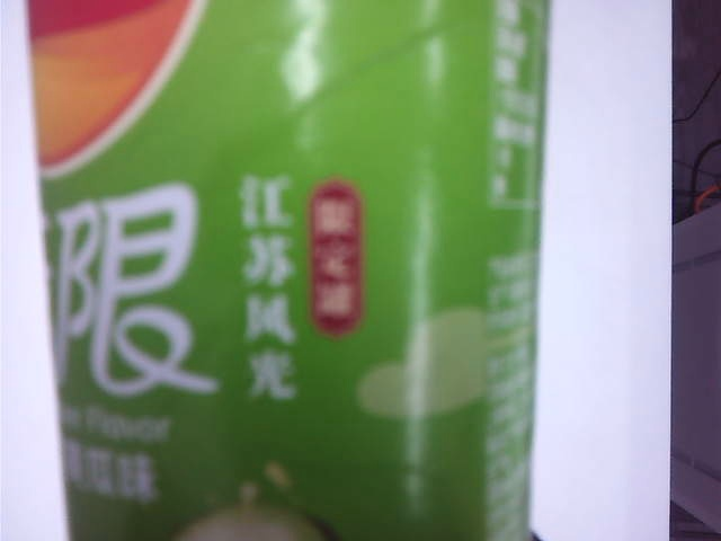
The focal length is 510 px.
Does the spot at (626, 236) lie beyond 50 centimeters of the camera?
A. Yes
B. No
B.
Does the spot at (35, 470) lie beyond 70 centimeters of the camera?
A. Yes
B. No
B.
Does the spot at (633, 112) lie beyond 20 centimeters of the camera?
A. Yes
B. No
A.
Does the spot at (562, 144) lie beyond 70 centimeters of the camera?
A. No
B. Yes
A.
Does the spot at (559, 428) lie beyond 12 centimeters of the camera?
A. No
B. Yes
B.
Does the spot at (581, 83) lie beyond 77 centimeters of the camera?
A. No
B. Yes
A.
